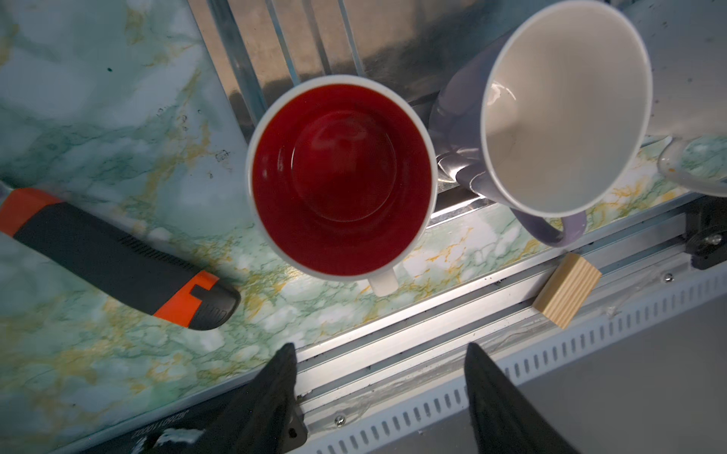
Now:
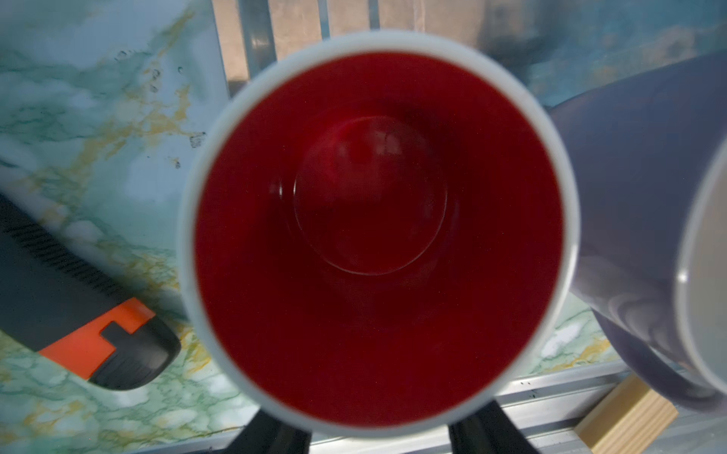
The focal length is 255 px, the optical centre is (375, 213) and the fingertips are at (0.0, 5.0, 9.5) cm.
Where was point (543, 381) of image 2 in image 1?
[502, 274]
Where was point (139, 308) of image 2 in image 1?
[209, 275]
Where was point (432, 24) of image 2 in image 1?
[360, 39]
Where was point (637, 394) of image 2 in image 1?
[569, 267]
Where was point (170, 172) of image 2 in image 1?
[206, 182]
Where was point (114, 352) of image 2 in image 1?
[201, 303]
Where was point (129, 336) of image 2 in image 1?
[208, 292]
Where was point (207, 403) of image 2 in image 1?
[265, 338]
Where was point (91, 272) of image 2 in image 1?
[172, 258]
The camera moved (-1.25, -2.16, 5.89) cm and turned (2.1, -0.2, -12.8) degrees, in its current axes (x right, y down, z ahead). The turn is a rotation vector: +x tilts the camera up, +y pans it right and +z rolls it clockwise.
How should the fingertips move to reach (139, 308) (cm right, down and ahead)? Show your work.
Match in image 1: (209, 275)
Lens distortion: small
Corrected for the turn = (209, 275) rotated by (-2.1, 0.2, 12.8) degrees = (198, 246)
Parallax in y = 246 − 308 = -62 px
Pixels from centre = 246 − 213 = 33 px
Depth = (focal length × move down − pixels from centre × move ahead) ÷ parallax = (255 × (-2.16) − 33 × 5.89) ÷ (-62) = (-550.8 − 194.37) ÷ (-62) = -745.17 ÷ (-62) = 12.0 cm
Right of the camera ≈ -11.2 cm
Down from the camera ≈ 4.2 cm
Offset = (right, down, depth) − fingertips = (-11.2, 4.2, 12.0) − (0.0, 5.0, 9.5) = (-11.2, -0.8, 2.5) cm
Between the fingers? no
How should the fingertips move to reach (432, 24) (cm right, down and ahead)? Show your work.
Match in image 1: (360, 39)
Lens distortion: small, but non-square pixels can throw off triangulation
Depth ≈ 12.1 cm
Right of the camera ≈ 2.7 cm
Down from the camera ≈ -8.4 cm
Offset = (right, down, depth) − fingertips = (2.7, -8.4, 12.1) − (0.0, 5.0, 9.5) = (2.7, -13.4, 2.6) cm
Between the fingers? no
